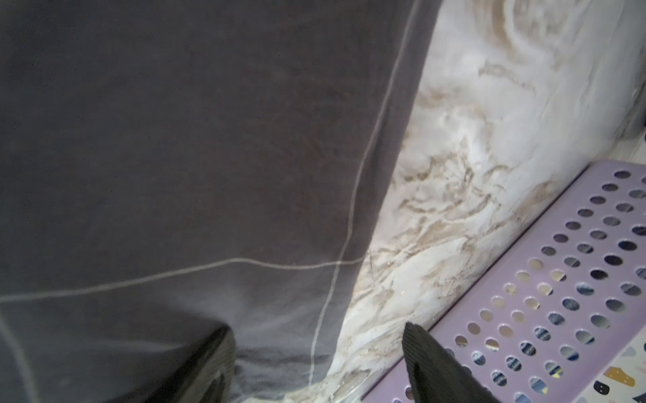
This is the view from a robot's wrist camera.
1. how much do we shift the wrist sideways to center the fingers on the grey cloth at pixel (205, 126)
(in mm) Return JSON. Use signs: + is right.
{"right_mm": -31}
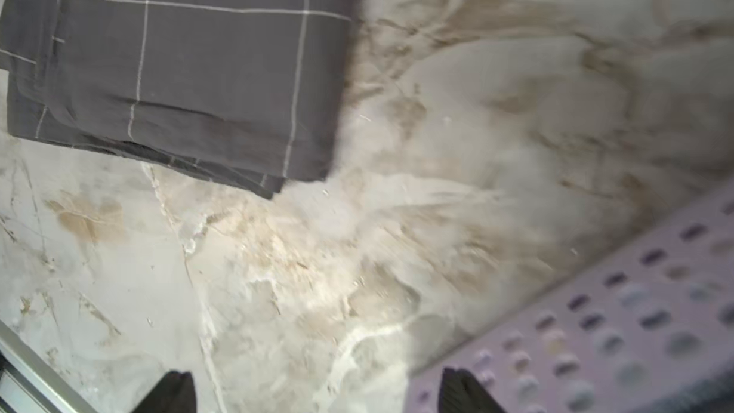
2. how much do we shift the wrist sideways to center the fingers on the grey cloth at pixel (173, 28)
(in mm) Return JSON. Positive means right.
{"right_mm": -74}
